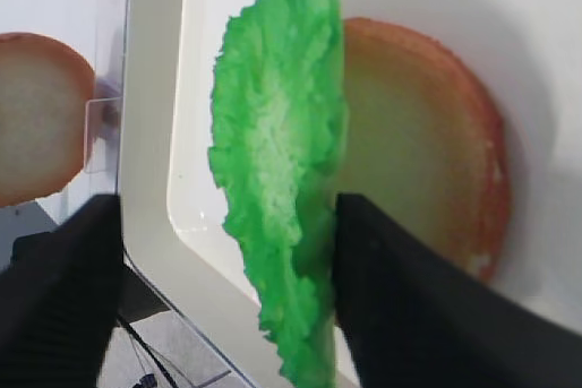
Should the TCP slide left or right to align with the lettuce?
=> right
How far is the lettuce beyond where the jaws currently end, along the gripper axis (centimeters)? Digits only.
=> 1.4
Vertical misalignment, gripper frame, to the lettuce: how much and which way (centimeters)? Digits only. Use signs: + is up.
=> 2.4
